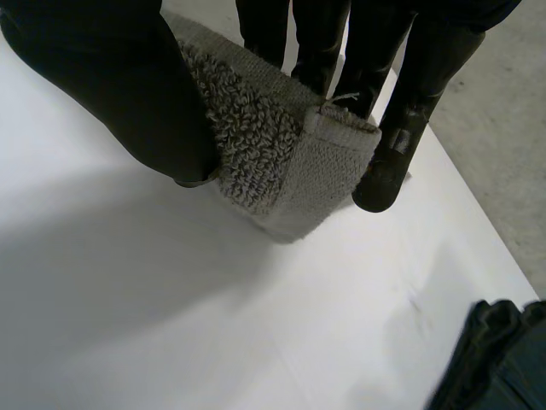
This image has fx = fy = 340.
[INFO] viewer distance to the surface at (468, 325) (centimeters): 33.4
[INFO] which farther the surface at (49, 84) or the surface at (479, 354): surface at (479, 354)
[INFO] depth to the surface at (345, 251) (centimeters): 26.9
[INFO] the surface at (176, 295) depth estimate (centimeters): 16.5
